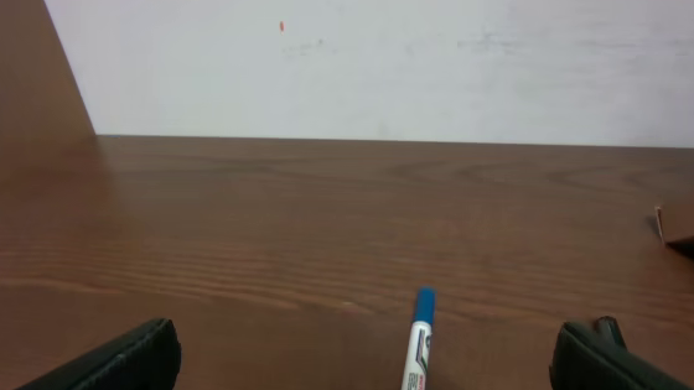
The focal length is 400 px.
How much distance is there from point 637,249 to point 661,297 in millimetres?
67

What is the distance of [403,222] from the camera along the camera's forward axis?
1.443 feet

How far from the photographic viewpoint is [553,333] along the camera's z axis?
29.6 cm

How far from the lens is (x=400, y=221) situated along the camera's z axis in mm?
443

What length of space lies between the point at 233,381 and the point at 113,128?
616 mm

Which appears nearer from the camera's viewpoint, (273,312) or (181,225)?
(273,312)

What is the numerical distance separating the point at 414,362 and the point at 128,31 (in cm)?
64.3

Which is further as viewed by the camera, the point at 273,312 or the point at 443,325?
the point at 273,312

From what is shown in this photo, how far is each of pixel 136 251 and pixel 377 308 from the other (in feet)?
0.859

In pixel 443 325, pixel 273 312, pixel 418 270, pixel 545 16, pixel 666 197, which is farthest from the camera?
pixel 545 16

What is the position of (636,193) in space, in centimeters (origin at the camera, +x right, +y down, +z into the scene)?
(34.2, -0.1, 45.9)

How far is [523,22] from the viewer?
20.47 inches

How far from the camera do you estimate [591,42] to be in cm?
51.6

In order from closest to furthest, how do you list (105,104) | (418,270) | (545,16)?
(418,270), (545,16), (105,104)

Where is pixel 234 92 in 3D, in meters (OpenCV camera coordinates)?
(-0.179, -0.164, 0.650)

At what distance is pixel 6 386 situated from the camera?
0.288 meters

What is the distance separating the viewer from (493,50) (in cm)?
54.4

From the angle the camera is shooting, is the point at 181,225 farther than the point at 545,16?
No

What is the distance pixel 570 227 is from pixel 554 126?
0.227m

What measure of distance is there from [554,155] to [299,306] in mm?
428

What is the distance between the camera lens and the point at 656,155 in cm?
54.1

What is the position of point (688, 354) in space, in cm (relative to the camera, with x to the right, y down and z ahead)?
(24.2, 11.3, 27.2)

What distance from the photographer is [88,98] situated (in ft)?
2.322
